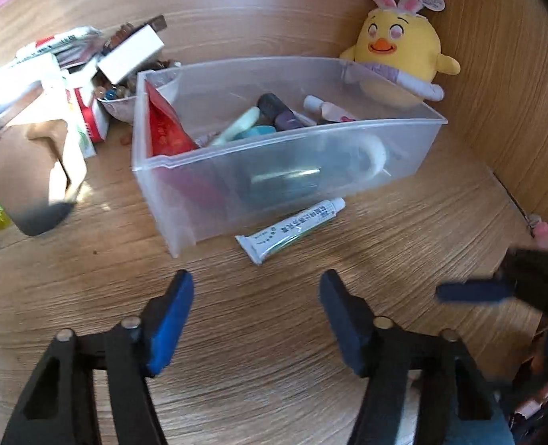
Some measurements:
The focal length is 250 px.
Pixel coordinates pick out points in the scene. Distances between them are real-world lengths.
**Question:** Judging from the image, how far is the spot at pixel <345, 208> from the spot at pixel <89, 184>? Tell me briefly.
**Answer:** Just about 240 mm.

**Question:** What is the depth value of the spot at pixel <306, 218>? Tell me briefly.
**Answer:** It's roughly 169 mm from the lens.

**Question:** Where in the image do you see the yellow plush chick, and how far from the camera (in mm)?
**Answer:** <400, 50>, 251 mm

